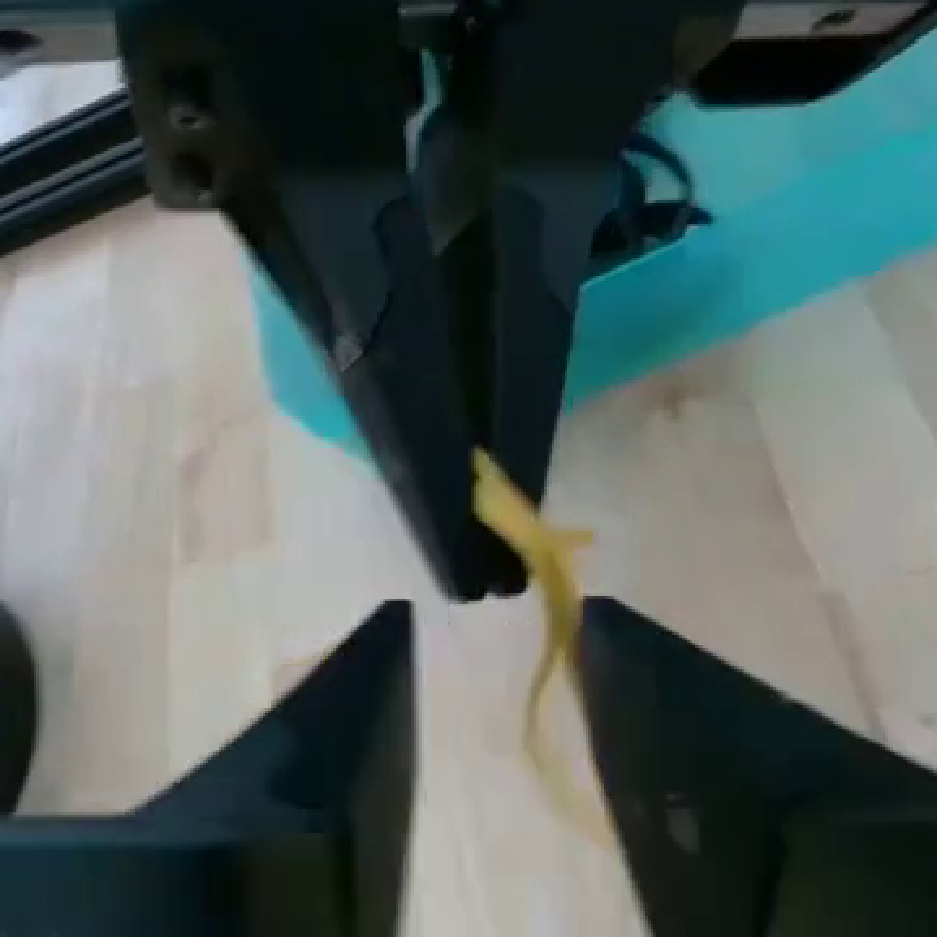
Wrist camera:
* **required lateral move for the translucent teal plastic bin seen at column 841, row 180:** right
* **the translucent teal plastic bin seen at column 841, row 180 up/down offset (gripper frame):** up by 0.054 m
* **depth to the translucent teal plastic bin seen at column 841, row 180:** 0.245 m
